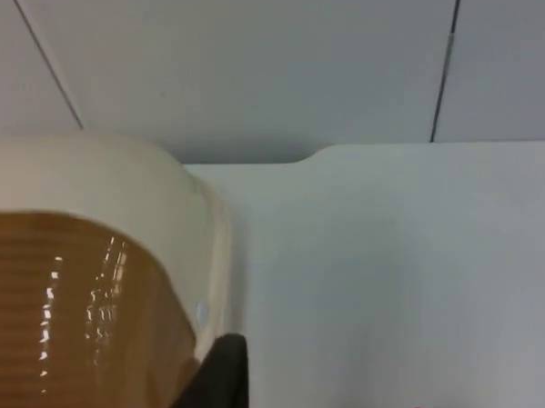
(1) how far is the spot at (19, 174) from the amber lid at (64, 306) in real life
Answer in cm. A rough figure will do. Say it as you would aloud.
Solution: Eight centimetres.
(2) Which of the spot at (465, 283) and the amber lid at (64, 306) is at the front, depth-wise?
Solution: The amber lid at (64, 306).
(3) distance camera the spot at (323, 325)
Answer in cm. A rough figure will do. Say it as you would aloud.
Solution: Fifty centimetres.
(4) What's the distance to the spot at (184, 14) from the camera position, in cm? A rough figure will do. Say it as you would aloud.
Solution: Fifty-three centimetres.
(5) what is distance between the spot at (96, 324) and the spot at (465, 283)
Answer in cm. A rough figure will do. Say it as you would aloud.
Solution: Thirty-five centimetres.
